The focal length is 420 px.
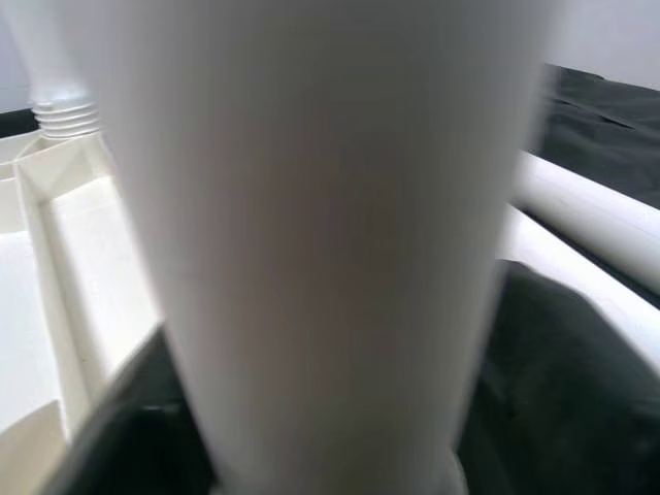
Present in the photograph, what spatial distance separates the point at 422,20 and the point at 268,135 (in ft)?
0.073

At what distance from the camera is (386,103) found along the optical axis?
0.163 feet

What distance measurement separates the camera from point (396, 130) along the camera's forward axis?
0.167 feet

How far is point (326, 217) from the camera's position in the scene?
0.054 m

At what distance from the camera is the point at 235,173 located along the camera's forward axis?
0.169 feet

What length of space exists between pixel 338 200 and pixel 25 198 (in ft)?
0.938

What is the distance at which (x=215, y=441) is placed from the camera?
0.203ft

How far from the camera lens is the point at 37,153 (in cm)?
29.1

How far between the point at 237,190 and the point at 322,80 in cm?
1.7

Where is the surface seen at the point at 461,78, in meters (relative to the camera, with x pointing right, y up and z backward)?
(0.018, 0.022, -0.055)

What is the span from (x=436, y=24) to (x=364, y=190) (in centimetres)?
2.1

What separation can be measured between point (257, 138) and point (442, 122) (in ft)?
0.079

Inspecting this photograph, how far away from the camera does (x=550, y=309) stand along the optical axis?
6.5 cm

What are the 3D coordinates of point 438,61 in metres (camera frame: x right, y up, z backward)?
(0.013, 0.022, -0.051)

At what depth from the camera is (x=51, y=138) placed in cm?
30.4

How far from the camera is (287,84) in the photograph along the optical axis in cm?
4.7

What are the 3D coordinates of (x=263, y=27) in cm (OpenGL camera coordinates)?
(-0.7, 2.4, -4.5)
